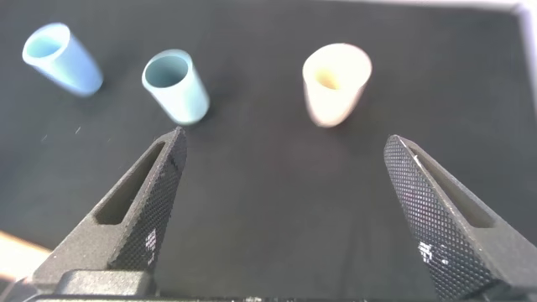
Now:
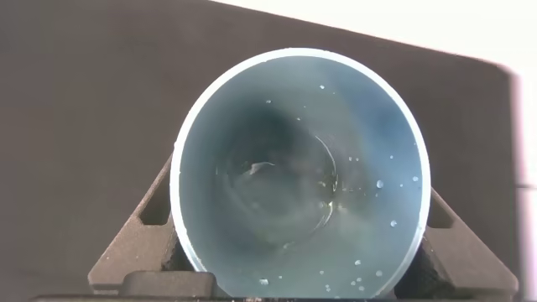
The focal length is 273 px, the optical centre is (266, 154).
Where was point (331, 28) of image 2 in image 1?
out of view
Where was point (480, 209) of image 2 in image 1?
[493, 103]
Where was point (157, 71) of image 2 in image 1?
[237, 30]
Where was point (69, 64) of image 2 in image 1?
[185, 31]
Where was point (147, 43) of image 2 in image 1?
[231, 16]
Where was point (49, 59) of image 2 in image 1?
[174, 30]
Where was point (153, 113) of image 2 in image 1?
[234, 53]
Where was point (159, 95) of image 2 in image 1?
[237, 43]
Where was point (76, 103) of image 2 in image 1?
[188, 50]
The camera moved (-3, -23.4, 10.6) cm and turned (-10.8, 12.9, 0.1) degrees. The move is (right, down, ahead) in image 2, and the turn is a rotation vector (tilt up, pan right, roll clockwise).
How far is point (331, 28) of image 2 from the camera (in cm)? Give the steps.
Match in image 1: out of view, so can't triangulate
Estimated depth ~ 40.1 cm
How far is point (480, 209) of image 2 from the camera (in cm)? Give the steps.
Match in image 1: (493, 103)
Lens distortion: small
Without the rotation = (493, 103) rotated by (10.8, -12.9, -0.1) degrees = (412, 58)
Shift in y = 58 - 209 = -151 px
Pixels from centre = 58 - 154 = -96 px
Depth = (focal length * move down - pixels from centre * move ahead) / shift = (273 * (-23.4) - (-96) * 10.6) / (-151) = (-6388.2 - (-1017.6)) / (-151) = -5370.6 / (-151) = 35.6 cm
